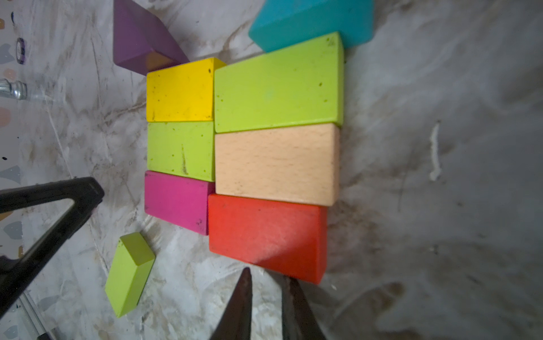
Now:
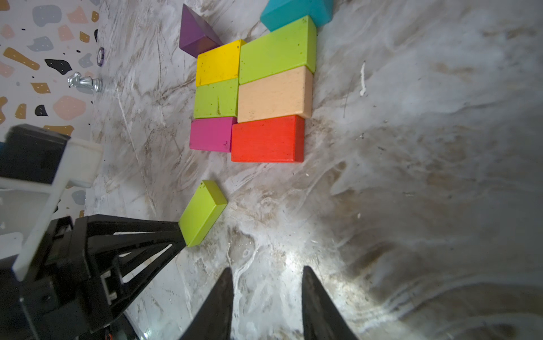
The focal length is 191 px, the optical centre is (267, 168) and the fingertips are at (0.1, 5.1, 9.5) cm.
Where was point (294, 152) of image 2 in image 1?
[317, 268]
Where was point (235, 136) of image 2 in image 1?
[213, 215]
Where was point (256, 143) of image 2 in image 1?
[250, 236]
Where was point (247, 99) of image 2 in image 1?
[231, 160]
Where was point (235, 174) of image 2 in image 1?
[216, 256]
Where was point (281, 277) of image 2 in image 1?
out of view
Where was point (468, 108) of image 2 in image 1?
out of view
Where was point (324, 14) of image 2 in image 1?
[362, 29]
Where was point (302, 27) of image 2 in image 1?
[327, 52]
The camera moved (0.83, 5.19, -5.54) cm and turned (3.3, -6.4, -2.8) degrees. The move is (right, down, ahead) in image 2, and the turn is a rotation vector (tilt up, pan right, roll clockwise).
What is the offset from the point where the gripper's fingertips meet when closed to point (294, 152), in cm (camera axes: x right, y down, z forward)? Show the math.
Match in image 1: (317, 268)
Lens distortion: small
With the camera's turn undone = (317, 268) rotated by (-3.3, 6.4, 2.8) degrees = (337, 290)
Shift in y = 290 - 152 = 138 px
Pixels from centre = 290 - 168 = 122 px
Depth = (focal length · move down - pixels from centre · move ahead) / shift = (191 · 5.19 - 122 · (-5.54)) / 138 = (991.29 - (-675.88)) / 138 = 1667.17 / 138 = 12.1 cm
Right of the camera = (x - centre x) · depth / focal length = (294 - 267) · 12.1 / 191 = 1.7 cm
Down from the camera = (y - centre y) · depth / focal length = (152 - 168) · 12.1 / 191 = -1.0 cm
Offset = (right, down, depth) - fingertips = (1.7, -1.0, 12.1) - (0.1, 5.1, 9.5) = (1.6, -6.1, 2.6) cm
Between the fingers? no
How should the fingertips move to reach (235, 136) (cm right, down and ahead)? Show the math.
Match in image 1: (213, 215)
Lens distortion: small
With the camera's turn undone = (213, 215) rotated by (-3.3, 6.4, 2.8) degrees = (232, 223)
Shift in y = 223 - 136 = 87 px
Pixels from centre = 223 - 168 = 55 px
Depth = (focal length · move down - pixels from centre · move ahead) / shift = (191 · 5.19 - 55 · (-5.54)) / 87 = (991.29 - (-304.7)) / 87 = 1295.99 / 87 = 14.9 cm
Right of the camera ≈ -2.5 cm
Down from the camera ≈ -2.3 cm
Offset = (right, down, depth) - fingertips = (-2.5, -2.3, 14.9) - (0.1, 5.1, 9.5) = (-2.6, -7.4, 5.4) cm
Between the fingers? no
